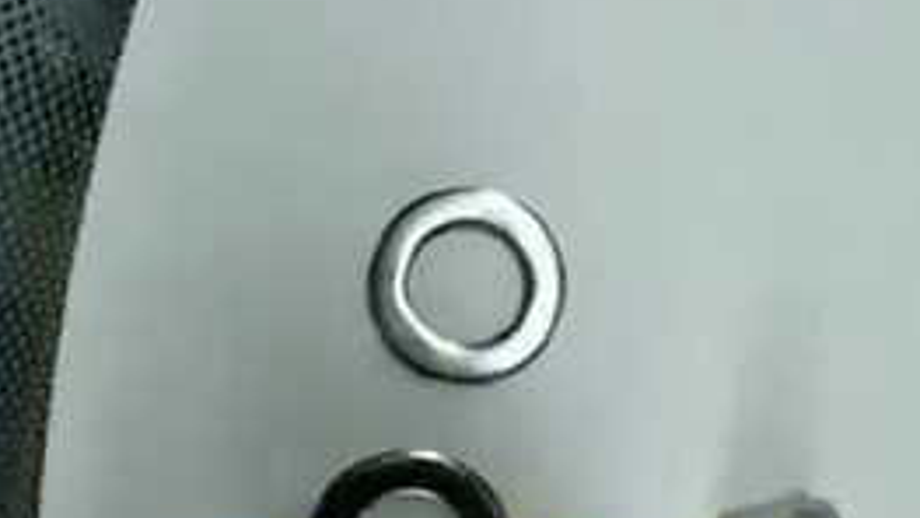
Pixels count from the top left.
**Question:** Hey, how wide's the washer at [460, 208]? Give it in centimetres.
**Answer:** 3.8 centimeters

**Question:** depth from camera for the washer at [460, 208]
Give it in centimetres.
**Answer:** 14.4 centimeters

